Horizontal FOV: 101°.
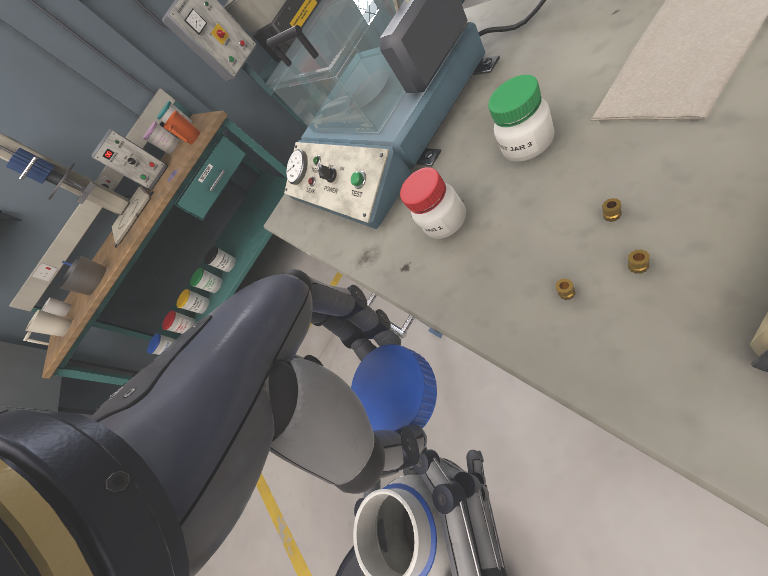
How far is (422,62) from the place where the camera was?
44.9 cm

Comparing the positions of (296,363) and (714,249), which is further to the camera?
(714,249)

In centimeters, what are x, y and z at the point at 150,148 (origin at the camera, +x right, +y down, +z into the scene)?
(-147.8, -88.3, 200.3)

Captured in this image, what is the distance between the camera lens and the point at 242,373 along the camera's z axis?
0.083 meters

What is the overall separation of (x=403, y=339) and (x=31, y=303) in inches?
84.97

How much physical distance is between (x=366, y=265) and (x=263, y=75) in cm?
213.5

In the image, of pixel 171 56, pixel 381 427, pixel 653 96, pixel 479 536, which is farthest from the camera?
pixel 171 56

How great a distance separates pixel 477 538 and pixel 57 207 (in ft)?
8.597

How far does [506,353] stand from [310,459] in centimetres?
26.4

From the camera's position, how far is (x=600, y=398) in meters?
0.260

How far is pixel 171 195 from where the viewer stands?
4.978 feet

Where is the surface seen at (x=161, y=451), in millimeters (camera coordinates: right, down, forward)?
(-44, 32, 63)

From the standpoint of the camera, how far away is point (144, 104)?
1.870 m

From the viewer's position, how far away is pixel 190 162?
4.984ft

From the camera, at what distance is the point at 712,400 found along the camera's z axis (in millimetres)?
223

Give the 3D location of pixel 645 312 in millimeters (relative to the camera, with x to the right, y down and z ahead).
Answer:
(219, 21, 266)

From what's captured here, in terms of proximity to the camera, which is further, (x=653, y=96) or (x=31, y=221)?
(x=31, y=221)

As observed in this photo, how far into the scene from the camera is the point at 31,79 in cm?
161.5

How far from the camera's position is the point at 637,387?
249 mm

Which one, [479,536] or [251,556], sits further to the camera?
[251,556]

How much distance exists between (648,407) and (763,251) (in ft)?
0.480

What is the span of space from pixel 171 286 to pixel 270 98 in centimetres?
157.3

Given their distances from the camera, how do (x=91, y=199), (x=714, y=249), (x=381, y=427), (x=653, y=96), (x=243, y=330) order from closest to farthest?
(x=243, y=330), (x=381, y=427), (x=714, y=249), (x=653, y=96), (x=91, y=199)
